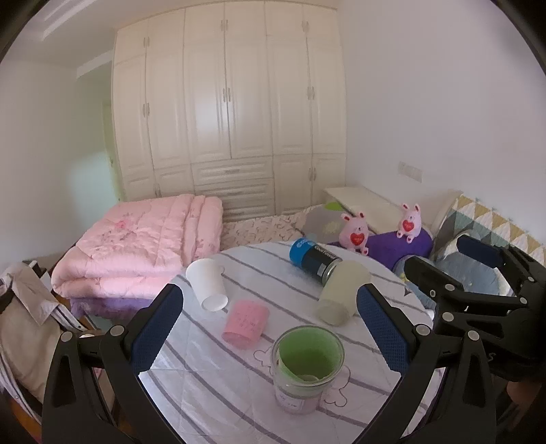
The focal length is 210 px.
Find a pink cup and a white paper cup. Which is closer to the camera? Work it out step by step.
Pink cup: at (245, 323), depth ≈ 28.0 cm
White paper cup: at (207, 283), depth ≈ 35.3 cm
Compare the depths: 28.0 < 35.3
Closer: pink cup
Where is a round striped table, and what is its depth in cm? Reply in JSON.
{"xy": [218, 383], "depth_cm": 22.8}
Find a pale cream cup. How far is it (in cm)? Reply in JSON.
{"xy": [343, 294], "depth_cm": 31.0}
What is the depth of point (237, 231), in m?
1.546
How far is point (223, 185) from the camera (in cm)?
197.2
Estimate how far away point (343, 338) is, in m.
0.289
